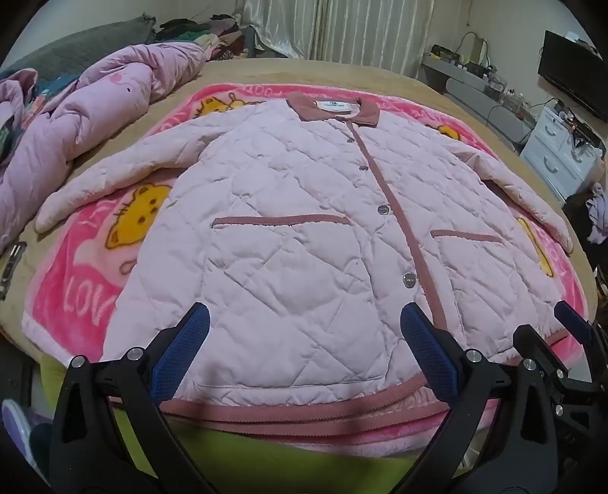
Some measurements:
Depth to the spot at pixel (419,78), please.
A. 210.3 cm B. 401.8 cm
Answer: A. 210.3 cm
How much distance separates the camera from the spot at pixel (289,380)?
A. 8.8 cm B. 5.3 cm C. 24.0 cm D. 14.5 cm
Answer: D. 14.5 cm
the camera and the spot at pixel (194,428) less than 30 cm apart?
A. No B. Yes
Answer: B. Yes
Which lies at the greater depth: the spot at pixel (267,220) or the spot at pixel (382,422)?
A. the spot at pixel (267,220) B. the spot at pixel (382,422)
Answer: A. the spot at pixel (267,220)
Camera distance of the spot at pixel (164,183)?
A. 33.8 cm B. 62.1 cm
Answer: A. 33.8 cm
